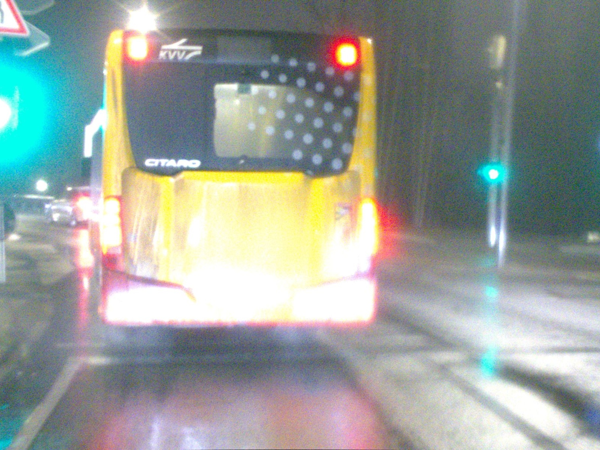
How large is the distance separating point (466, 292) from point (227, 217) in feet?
35.6

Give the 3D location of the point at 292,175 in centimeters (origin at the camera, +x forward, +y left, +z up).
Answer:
(1109, 6, 43)

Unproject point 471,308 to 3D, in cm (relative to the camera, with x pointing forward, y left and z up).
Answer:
(1773, -236, -114)

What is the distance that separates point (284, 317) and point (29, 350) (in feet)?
9.39

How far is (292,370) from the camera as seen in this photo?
11362mm

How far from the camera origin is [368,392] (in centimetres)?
1111

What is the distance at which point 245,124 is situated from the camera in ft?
36.1

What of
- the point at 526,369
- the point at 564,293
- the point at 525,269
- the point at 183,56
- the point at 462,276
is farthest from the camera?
the point at 525,269

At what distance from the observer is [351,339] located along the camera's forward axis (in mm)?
11275

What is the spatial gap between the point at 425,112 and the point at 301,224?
1868 inches

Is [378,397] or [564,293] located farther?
[564,293]

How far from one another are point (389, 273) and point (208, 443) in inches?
84.6

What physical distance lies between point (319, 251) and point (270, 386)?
1233mm

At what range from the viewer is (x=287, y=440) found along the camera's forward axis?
36.5ft

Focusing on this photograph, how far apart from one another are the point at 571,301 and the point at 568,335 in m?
5.29

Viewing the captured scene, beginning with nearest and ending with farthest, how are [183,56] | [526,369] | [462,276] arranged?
1. [183,56]
2. [526,369]
3. [462,276]

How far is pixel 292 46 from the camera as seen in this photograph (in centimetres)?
1110

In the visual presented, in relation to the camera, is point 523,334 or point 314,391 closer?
point 314,391

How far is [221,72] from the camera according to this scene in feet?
36.1

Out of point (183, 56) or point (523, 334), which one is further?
point (523, 334)

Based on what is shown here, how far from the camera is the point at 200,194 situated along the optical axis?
11.0 m

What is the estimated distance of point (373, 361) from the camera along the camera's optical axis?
12.1 m

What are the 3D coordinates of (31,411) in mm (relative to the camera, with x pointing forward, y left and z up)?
(9353, 1960, -1353)
